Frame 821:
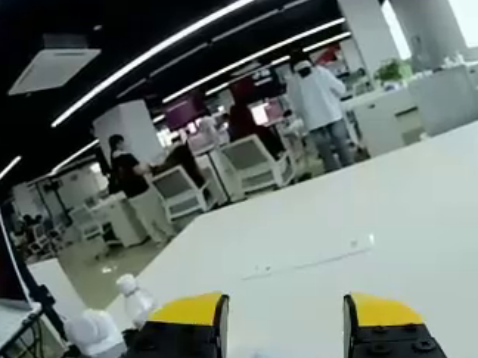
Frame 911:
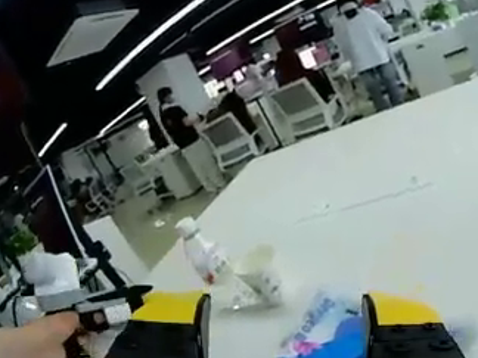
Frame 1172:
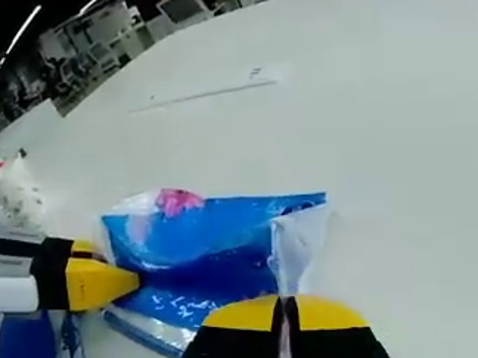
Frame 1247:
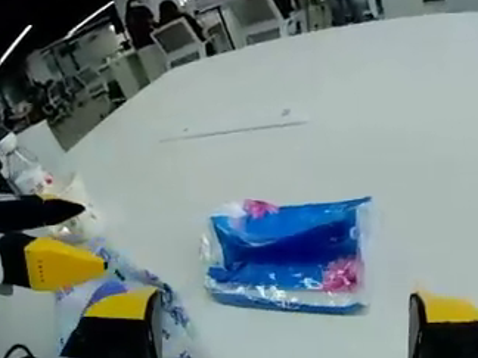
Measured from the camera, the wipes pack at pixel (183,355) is 0.2 meters away.
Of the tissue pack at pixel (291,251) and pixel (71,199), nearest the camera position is the tissue pack at pixel (291,251).
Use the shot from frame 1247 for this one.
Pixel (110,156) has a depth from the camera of 0.6 meters.
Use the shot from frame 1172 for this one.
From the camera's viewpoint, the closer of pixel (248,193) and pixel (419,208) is pixel (419,208).
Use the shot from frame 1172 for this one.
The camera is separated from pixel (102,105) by 0.7 meters.
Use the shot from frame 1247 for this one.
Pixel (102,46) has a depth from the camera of 5.0 meters.
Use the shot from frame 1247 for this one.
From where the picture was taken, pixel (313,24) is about 2.9 meters away.
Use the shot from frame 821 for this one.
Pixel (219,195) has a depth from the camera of 3.8 meters.
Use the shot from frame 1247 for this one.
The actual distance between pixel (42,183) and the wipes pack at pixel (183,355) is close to 0.3 meters.
